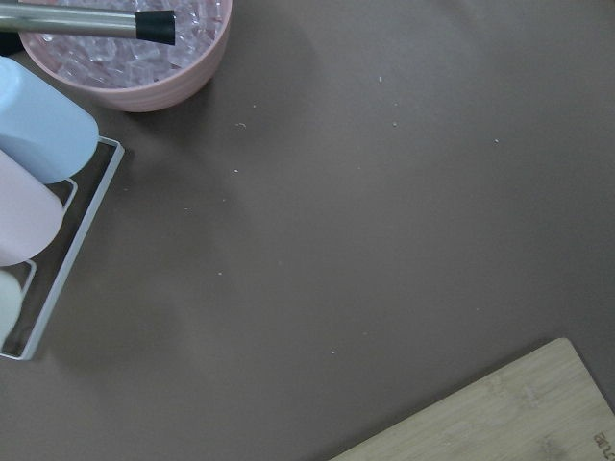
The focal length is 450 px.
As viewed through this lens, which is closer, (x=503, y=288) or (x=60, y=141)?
(x=60, y=141)

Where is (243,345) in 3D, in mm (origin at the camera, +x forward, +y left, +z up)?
(421, 61, -106)

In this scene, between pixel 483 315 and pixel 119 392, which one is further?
pixel 483 315

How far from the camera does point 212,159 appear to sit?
47.4 centimetres

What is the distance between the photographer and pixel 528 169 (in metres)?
0.48

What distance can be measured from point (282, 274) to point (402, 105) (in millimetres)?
234

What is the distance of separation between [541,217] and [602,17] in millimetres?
286

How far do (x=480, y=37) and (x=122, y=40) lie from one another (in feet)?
1.32

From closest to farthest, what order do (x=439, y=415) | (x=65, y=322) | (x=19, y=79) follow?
(x=19, y=79)
(x=439, y=415)
(x=65, y=322)

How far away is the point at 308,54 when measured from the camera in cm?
51.6

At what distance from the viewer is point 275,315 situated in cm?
43.0

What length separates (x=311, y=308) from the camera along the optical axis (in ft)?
1.42

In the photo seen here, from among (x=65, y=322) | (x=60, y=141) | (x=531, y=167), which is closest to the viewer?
(x=60, y=141)

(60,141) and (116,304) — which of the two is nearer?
(60,141)

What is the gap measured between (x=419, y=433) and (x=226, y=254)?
243mm

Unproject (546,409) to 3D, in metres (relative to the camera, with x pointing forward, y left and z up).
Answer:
(0.399, -0.214, -0.158)

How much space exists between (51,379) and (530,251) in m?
0.48

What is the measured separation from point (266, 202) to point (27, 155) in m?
0.21

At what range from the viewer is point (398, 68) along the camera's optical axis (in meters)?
0.51

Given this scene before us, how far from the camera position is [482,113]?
50.1 centimetres

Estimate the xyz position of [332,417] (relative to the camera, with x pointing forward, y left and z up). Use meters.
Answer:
(0.406, -0.022, -0.167)

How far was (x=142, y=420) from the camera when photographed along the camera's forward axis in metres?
0.40

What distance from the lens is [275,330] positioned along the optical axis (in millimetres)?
426
